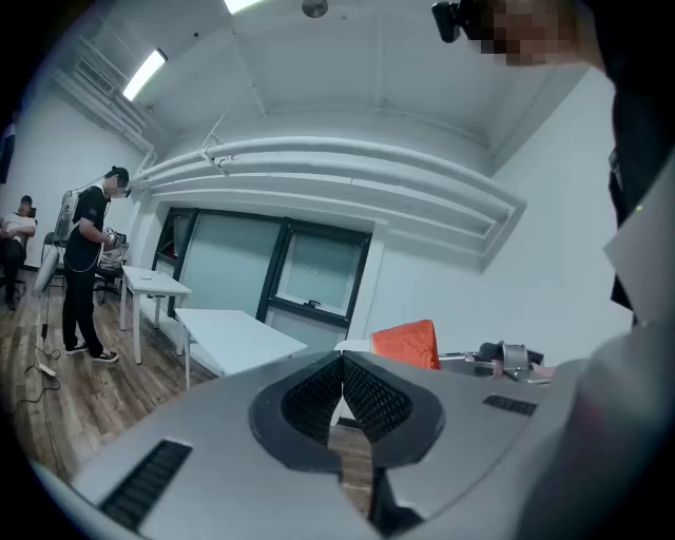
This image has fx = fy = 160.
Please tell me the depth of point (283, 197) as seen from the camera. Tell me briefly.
Around 137cm.

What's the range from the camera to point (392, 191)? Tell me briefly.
That's 115cm.

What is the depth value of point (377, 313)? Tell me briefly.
Roughly 117cm from the viewpoint.

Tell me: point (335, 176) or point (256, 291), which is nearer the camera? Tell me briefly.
Point (335, 176) is closer to the camera.

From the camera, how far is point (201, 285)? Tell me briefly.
I'd say 170cm.

